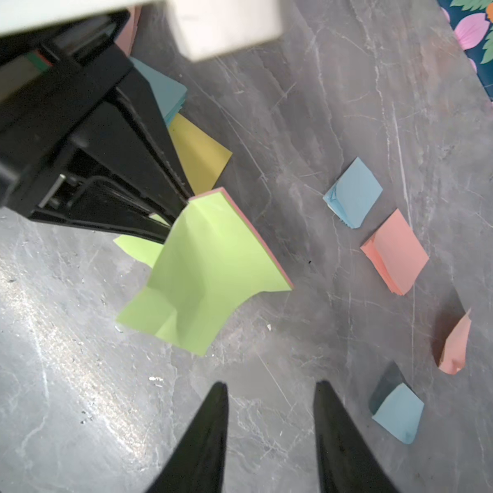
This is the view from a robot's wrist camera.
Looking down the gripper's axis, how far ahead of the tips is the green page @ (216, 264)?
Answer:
Around 0.064 m
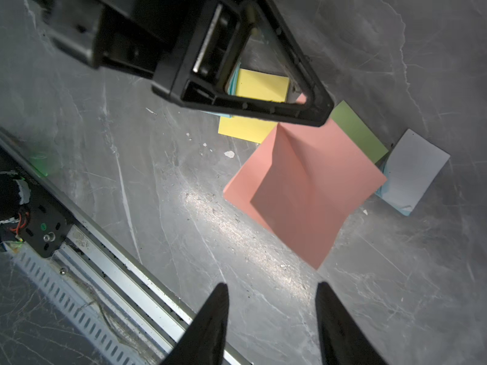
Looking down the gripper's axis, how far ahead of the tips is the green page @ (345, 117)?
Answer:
Around 0.180 m
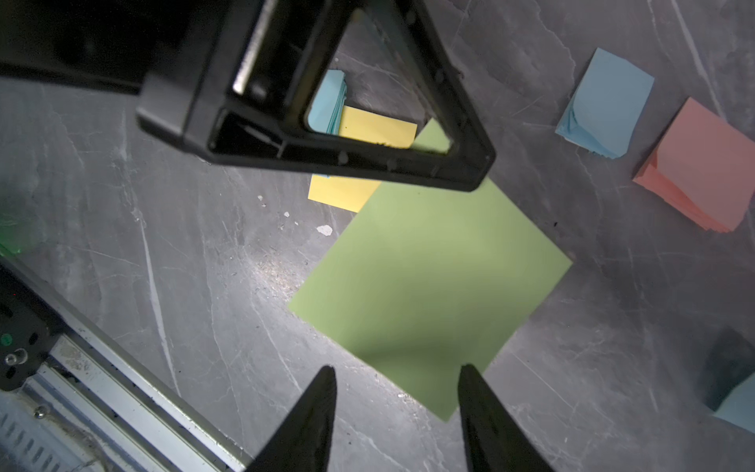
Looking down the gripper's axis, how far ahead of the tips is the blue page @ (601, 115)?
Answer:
Around 0.157 m
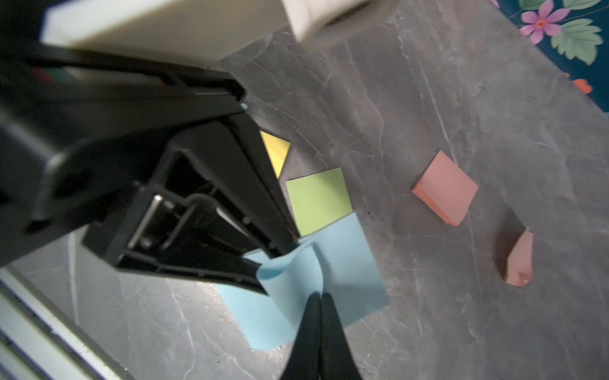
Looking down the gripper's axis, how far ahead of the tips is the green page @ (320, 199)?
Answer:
Around 0.182 m
